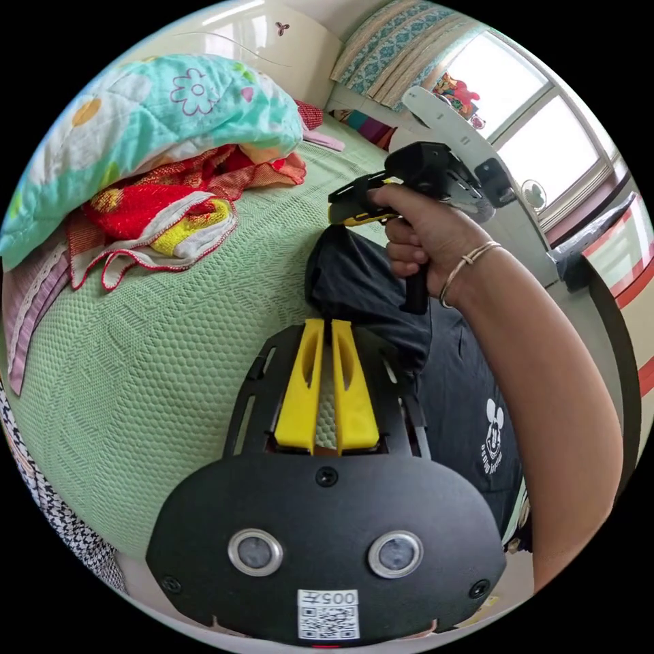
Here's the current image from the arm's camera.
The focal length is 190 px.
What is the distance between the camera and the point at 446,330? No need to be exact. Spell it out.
two hundred fifty-eight millimetres
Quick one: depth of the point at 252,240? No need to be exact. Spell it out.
one hundred eighty-six millimetres
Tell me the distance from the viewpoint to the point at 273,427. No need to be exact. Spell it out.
sixty-five millimetres
